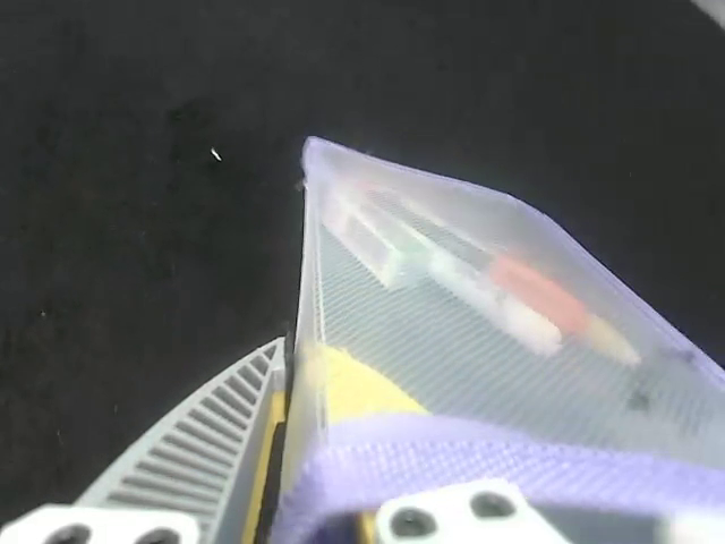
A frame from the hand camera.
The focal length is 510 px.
How far back from the lens is the spot at <582, 232>? Reply in plain English.
Answer:
Depth: 28 centimeters.
Note to self: check how much farther the spot at <651, 68> is from the camera than the spot at <343, 226>. Reply in plain English.
Answer:
The gap is 5 centimeters.
how far the spot at <651, 68> from the spot at <281, 187>
Reply in plain English.
Answer:
Best guess: 22 centimeters.
How far is it from the spot at <343, 226> over to the spot at <540, 241>? Reply in plain English.
Answer:
Approximately 10 centimeters.
If you stretched a string from the spot at <477, 81> straight to the spot at <368, 78>, how long would it be? Reply in plain English.
Answer:
approx 6 centimeters
